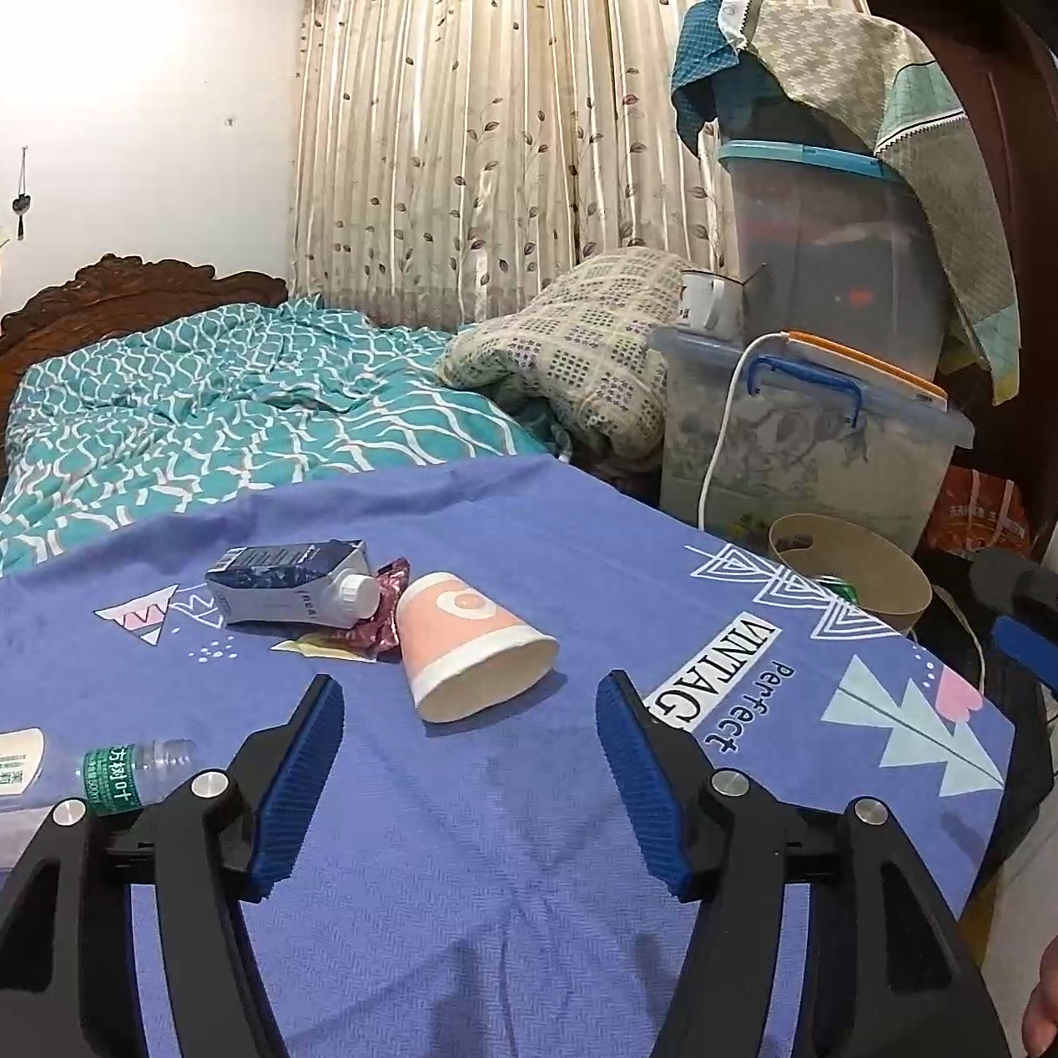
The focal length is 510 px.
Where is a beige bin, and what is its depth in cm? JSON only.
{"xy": [891, 585], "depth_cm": 47.5}
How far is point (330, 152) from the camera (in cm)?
167.5
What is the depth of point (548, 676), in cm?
31.5
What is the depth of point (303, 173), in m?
1.82
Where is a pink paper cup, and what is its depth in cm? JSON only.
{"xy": [469, 657], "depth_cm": 27.1}
